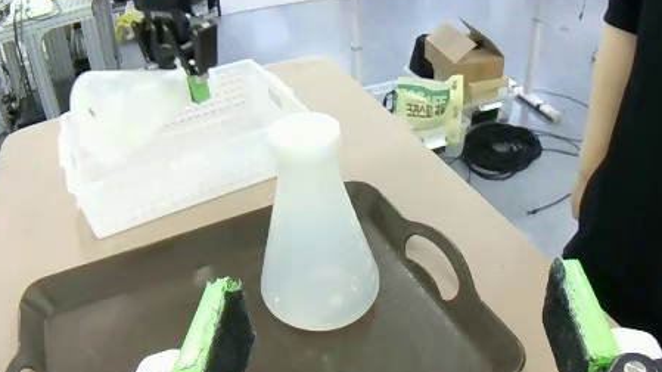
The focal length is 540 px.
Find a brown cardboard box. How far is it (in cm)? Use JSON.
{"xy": [469, 56], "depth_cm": 207.1}
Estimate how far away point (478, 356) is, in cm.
40.5
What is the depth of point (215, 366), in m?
0.105
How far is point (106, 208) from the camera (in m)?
0.541
